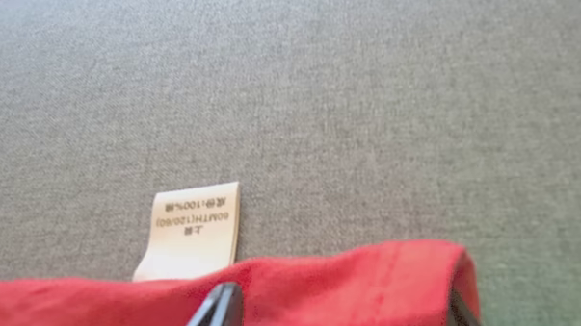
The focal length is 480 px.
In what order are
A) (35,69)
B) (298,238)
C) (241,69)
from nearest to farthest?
(298,238)
(241,69)
(35,69)

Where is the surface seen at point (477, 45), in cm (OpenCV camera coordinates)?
(5.6, -3.5, 14.9)

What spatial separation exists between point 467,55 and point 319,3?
6.1 centimetres

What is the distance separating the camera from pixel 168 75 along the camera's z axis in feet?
0.596

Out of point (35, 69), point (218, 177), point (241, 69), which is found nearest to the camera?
point (218, 177)

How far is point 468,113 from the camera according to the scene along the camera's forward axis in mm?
133

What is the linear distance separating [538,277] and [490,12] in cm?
9.2

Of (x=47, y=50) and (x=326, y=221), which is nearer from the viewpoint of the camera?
(x=326, y=221)

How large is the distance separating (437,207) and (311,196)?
3.4cm

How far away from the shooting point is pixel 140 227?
0.465ft

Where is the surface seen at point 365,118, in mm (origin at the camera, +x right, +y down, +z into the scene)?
(22, -13, 143)

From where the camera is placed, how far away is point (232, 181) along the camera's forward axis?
0.466ft

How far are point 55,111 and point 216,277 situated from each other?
0.112m

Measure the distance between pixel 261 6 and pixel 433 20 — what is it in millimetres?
65

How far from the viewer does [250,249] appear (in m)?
0.126

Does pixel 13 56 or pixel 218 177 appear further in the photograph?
pixel 13 56

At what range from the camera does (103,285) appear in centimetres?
11.6

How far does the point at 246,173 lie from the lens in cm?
14.3

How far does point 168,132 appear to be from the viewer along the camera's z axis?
16.3 centimetres

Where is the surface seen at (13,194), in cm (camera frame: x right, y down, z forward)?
(-9.3, 1.1, 16.6)

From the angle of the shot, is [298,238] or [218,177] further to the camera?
[218,177]

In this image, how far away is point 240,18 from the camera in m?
0.191
